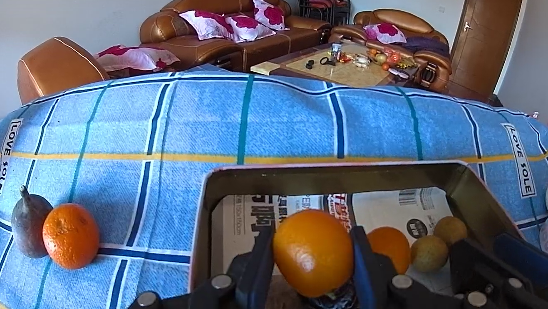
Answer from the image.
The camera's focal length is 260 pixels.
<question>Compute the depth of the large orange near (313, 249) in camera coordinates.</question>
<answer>Depth: 9.4 cm.</answer>
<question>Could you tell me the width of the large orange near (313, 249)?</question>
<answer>It measures about 3.2 cm.</answer>
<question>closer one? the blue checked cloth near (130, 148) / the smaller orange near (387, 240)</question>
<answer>Going with the smaller orange.</answer>
